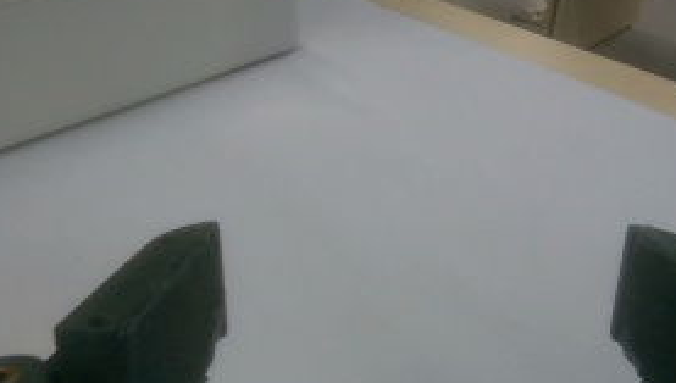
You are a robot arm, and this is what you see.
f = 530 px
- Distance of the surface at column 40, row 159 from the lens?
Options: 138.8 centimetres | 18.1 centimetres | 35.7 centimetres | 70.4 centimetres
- 35.7 centimetres
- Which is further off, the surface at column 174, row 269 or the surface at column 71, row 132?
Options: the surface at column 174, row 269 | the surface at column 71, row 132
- the surface at column 71, row 132
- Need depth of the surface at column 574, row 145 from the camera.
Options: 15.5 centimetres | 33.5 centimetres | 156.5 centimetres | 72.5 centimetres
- 33.5 centimetres
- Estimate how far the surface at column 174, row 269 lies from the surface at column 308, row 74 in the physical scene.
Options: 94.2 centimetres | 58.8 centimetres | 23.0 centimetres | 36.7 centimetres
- 36.7 centimetres
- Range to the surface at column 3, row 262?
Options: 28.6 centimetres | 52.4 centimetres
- 28.6 centimetres
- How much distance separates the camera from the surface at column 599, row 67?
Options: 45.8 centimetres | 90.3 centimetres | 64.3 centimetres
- 45.8 centimetres
